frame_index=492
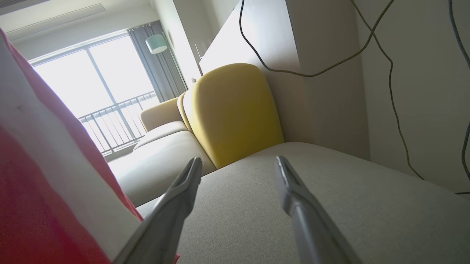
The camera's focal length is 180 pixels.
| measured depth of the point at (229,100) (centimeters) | 65 |
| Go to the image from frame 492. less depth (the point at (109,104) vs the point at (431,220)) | point at (431,220) |
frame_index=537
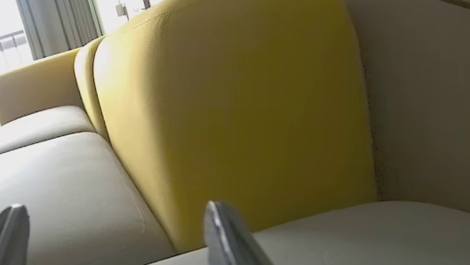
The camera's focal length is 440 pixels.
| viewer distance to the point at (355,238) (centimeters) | 51 |
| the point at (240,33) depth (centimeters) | 59 |
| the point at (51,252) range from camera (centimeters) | 64 |
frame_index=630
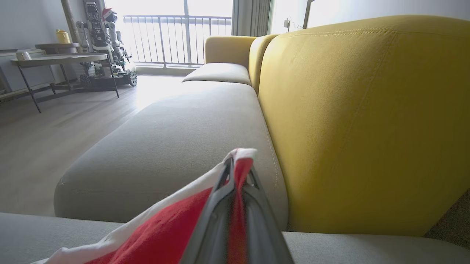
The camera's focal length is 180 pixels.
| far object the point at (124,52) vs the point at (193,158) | point at (124,52) |
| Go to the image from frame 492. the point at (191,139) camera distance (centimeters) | 119 |
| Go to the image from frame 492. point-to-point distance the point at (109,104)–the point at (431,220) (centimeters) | 358 |
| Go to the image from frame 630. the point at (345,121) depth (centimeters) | 27 |
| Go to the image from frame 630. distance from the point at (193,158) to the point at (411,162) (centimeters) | 42 |
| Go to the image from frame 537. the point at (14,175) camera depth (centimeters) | 107 |
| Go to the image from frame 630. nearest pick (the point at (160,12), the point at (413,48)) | point at (413,48) |
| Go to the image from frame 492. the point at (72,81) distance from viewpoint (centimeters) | 270 |
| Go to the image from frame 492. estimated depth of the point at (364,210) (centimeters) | 27 |
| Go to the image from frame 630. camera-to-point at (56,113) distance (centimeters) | 148 |
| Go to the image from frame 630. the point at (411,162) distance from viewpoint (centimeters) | 25 |
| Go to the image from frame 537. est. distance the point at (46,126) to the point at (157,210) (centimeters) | 120 |
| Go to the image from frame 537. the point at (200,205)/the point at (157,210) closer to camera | point at (200,205) |
